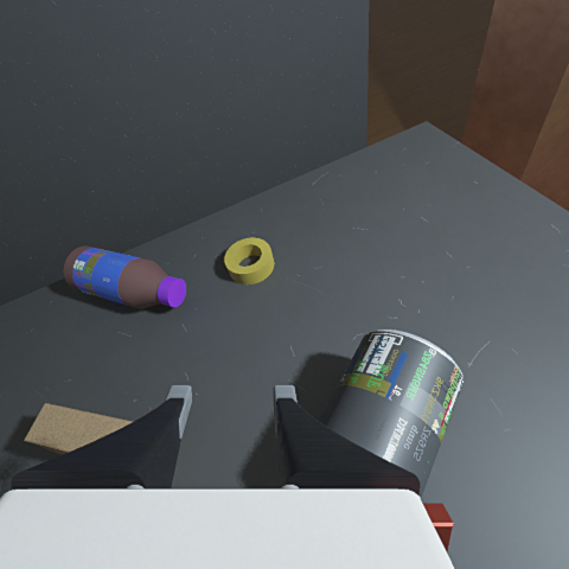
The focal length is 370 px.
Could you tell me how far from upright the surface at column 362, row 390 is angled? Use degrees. 65
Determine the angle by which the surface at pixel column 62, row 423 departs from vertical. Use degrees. 90
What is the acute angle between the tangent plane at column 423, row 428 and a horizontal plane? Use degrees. 42
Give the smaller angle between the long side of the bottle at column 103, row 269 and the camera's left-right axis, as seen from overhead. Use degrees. 22
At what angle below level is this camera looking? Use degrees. 52
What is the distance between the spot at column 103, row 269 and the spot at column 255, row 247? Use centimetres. 16.4
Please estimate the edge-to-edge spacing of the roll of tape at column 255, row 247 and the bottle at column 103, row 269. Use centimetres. 4.8
